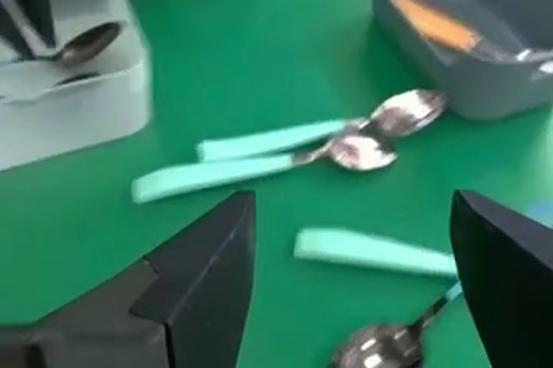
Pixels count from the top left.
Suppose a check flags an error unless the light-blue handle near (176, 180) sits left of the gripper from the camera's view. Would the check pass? yes
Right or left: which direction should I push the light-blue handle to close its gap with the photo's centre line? right
